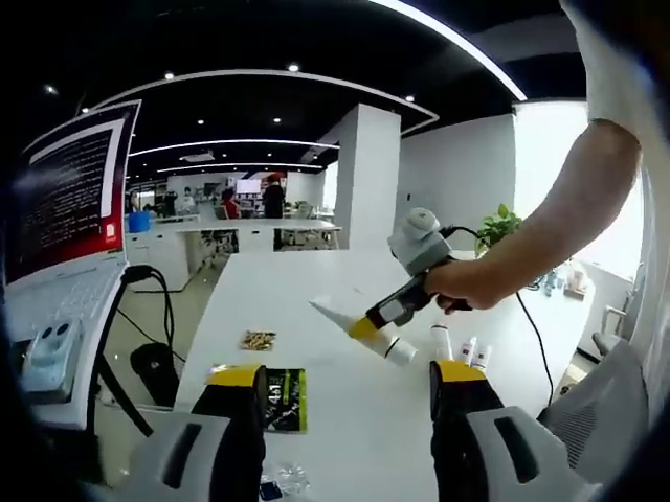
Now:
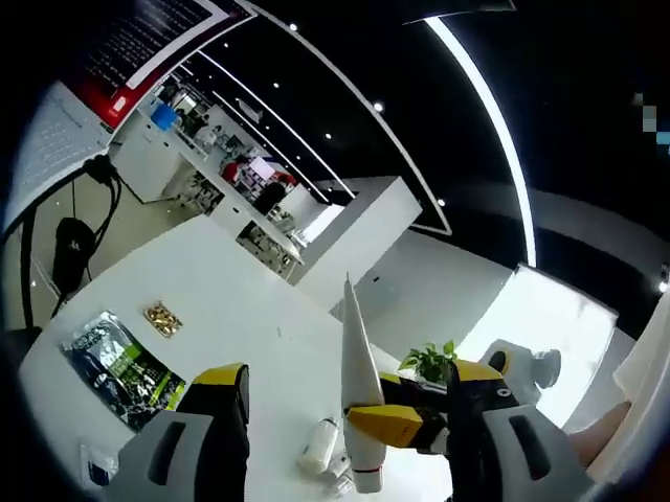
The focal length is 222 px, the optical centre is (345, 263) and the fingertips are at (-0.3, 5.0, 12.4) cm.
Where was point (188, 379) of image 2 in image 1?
[305, 367]
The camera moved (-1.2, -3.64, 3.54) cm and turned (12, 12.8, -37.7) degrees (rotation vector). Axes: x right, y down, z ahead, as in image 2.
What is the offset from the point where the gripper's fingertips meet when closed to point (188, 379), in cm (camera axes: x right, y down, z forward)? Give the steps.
Match in image 1: (305, 367)
Lens distortion: too large to triangulate
Depth ≈ 22.6 cm
Right of the camera ≈ -22.4 cm
Down from the camera ≈ 16.5 cm
Offset = (right, down, depth) - fingertips = (-22.4, 16.5, 22.6) - (-0.3, 5.0, 12.4) = (-22.1, 11.5, 10.2) cm
Is that point where the fingertips would close? no
